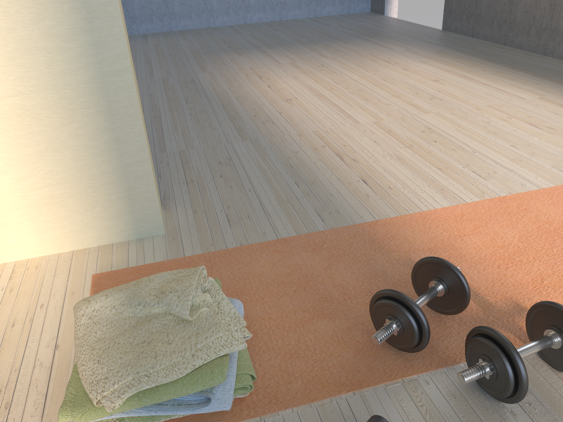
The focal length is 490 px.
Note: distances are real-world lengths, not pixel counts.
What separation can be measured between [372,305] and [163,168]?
1475 millimetres

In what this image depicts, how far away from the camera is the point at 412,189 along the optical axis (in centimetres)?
205

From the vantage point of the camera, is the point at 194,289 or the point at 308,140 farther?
the point at 308,140

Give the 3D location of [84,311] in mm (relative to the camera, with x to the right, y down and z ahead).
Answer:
(-484, 248, 1198)

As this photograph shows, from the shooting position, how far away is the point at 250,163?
239cm

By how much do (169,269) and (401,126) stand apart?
1668 millimetres

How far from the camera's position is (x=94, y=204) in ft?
5.64

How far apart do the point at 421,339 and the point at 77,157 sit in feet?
4.00

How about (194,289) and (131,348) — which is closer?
(131,348)

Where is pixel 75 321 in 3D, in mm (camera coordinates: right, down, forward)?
(-504, 270, 1190)

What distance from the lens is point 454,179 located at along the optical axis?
2111 millimetres

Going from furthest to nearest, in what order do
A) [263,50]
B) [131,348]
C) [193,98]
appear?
[263,50], [193,98], [131,348]

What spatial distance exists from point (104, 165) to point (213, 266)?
511 millimetres

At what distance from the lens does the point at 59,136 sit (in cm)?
158

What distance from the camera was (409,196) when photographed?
200 cm

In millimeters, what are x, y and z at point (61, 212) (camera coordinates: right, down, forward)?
(-768, 5, 1702)

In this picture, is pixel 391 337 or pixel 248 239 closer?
pixel 391 337

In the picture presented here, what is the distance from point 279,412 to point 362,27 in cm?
545

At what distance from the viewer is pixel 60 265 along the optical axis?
5.58ft

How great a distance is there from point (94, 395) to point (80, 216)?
0.87 meters

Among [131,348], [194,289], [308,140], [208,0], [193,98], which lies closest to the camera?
[131,348]

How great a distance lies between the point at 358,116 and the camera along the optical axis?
115 inches

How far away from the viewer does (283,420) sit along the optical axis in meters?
1.10
